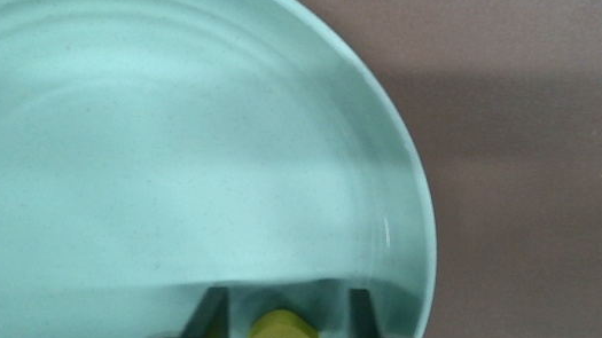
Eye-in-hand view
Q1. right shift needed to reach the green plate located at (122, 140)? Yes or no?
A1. No

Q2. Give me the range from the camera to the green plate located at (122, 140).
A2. 142 mm

